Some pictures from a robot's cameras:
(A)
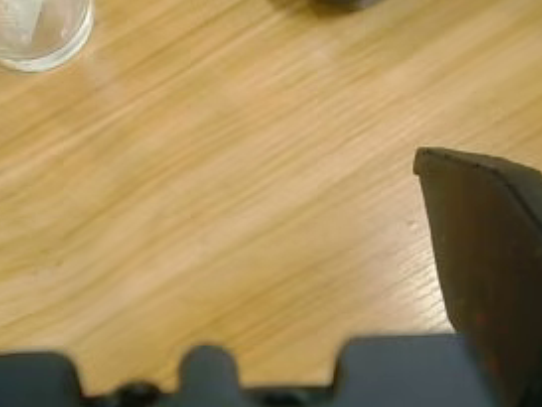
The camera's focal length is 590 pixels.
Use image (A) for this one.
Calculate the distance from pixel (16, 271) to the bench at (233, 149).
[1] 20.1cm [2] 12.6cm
2
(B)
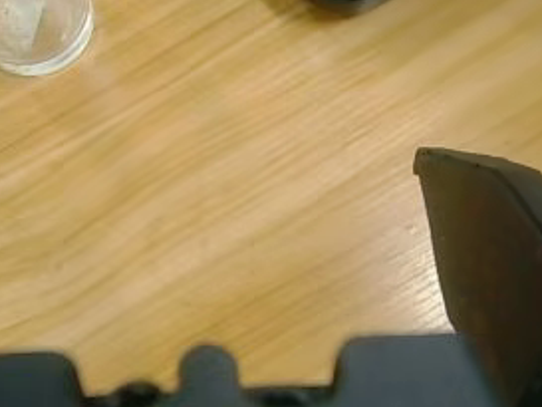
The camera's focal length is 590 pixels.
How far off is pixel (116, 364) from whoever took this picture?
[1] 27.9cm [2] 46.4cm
1
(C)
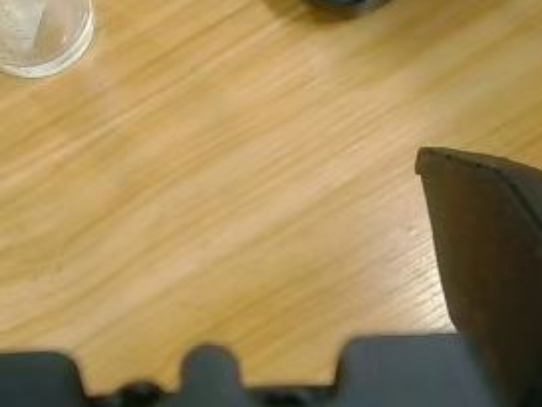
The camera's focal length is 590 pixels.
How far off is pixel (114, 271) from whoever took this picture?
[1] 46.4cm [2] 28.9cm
2
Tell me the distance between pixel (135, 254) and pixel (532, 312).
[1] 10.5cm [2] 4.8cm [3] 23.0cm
3
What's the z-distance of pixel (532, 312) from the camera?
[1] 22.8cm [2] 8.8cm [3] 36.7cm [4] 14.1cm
2
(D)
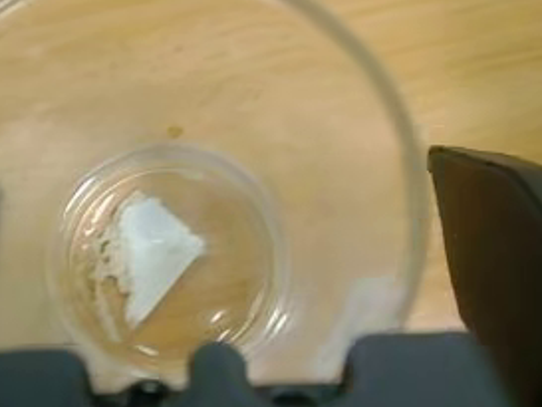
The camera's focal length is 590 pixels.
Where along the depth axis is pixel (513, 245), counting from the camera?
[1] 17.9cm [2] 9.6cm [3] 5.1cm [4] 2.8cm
2
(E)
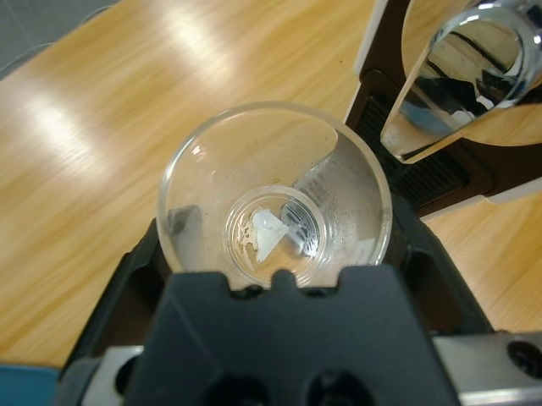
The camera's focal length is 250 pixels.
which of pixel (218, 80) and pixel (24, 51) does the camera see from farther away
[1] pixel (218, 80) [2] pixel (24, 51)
2
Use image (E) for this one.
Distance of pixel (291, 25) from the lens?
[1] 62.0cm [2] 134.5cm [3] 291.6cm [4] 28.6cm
4
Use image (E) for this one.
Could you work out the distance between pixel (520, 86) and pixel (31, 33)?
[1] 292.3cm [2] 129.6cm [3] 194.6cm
3
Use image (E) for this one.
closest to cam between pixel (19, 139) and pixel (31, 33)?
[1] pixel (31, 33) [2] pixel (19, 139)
2
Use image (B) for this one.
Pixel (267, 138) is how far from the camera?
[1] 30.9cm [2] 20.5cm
1
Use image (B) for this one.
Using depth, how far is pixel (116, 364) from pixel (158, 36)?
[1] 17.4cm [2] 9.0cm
1
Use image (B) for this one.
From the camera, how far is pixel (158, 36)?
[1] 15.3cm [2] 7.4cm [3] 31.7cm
3
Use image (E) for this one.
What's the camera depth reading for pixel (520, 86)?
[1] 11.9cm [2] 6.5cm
2
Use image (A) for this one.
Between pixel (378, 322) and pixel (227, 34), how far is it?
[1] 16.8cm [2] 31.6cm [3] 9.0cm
1
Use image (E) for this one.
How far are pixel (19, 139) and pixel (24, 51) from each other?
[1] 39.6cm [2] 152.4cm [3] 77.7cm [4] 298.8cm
2
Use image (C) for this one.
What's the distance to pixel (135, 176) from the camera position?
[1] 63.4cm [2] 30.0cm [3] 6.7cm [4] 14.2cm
2
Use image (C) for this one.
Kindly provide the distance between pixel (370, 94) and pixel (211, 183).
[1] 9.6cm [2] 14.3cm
1
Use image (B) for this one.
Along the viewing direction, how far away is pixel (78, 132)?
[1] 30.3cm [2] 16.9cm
1
